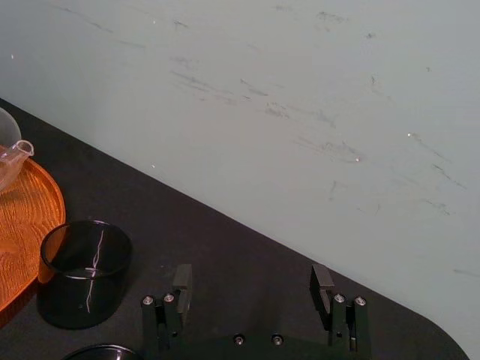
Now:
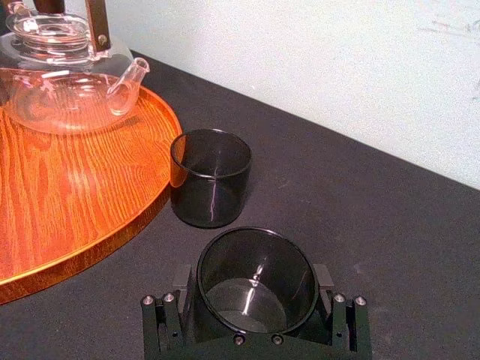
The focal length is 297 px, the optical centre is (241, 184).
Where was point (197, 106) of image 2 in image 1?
[91, 182]
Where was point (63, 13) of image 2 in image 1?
out of view
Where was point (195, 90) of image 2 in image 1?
[92, 164]
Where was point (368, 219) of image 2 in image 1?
[246, 308]
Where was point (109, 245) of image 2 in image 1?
out of view
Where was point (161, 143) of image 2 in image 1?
[39, 225]
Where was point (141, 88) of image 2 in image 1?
[27, 160]
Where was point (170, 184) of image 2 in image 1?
[38, 279]
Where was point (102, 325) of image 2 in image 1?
out of view
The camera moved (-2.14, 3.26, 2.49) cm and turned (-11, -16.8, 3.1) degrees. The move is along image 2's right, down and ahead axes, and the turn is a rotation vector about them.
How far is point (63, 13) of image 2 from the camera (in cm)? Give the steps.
In image 1: out of view, so can't triangulate
Depth ≈ 28.5 cm
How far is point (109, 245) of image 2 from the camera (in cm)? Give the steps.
In image 1: out of view, so can't triangulate
Depth ≈ 21.3 cm
